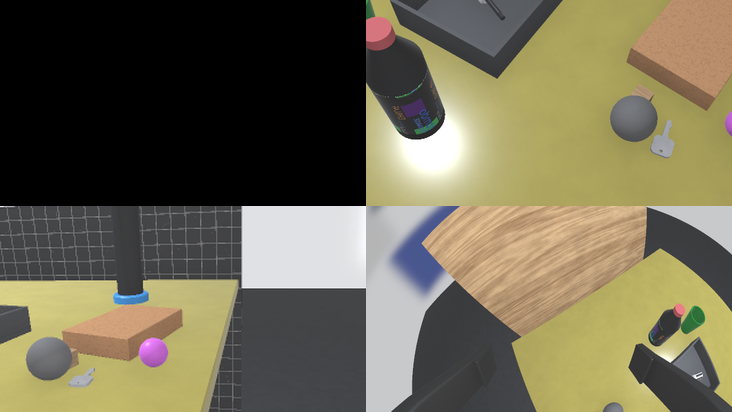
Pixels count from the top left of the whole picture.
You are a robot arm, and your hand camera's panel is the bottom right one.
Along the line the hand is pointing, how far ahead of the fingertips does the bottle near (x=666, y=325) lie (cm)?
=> Projected onto the approach axis, the distance from the fingertips to the bottle near (x=666, y=325) comes to 14 cm.
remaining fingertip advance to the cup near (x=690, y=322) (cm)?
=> In the pointing direction, the distance still to close between the jaws and the cup near (x=690, y=322) is 15 cm.
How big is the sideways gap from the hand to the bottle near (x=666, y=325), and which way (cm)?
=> To line the gripper up with the bottle near (x=666, y=325), it needs to move 27 cm right.
